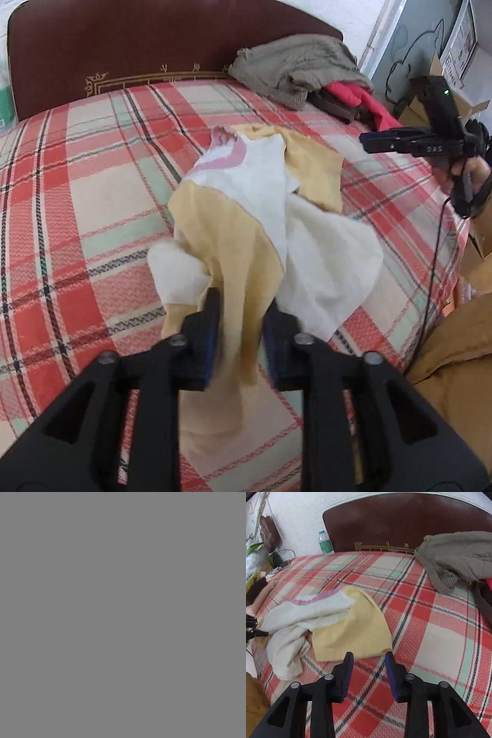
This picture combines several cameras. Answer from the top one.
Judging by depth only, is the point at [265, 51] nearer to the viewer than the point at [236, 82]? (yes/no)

yes

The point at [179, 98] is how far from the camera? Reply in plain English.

The depth is 0.347 m.

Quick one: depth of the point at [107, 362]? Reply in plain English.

0.063 m.

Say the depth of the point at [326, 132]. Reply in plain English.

It's roughly 0.409 m from the lens.

